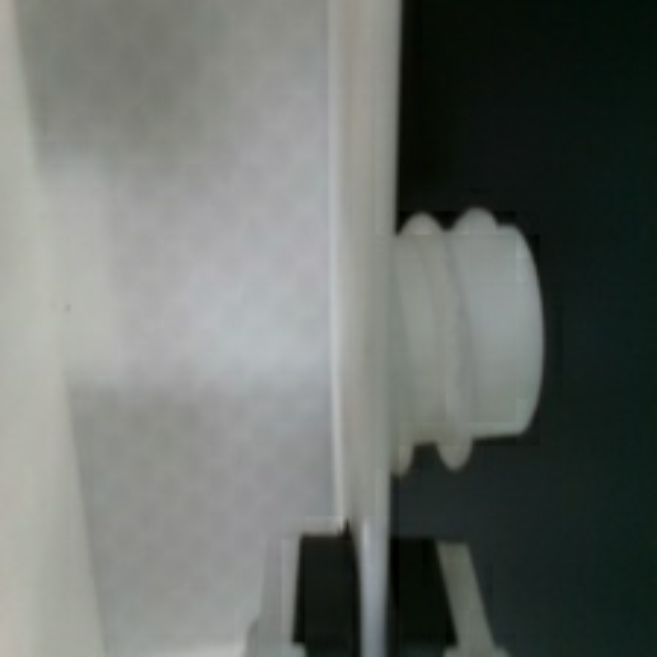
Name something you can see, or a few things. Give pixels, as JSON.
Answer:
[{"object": "cabinet", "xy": [162, 294]}, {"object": "white ribbed round peg", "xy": [476, 338]}]

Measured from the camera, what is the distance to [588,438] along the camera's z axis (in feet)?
0.421

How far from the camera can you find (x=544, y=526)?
133mm
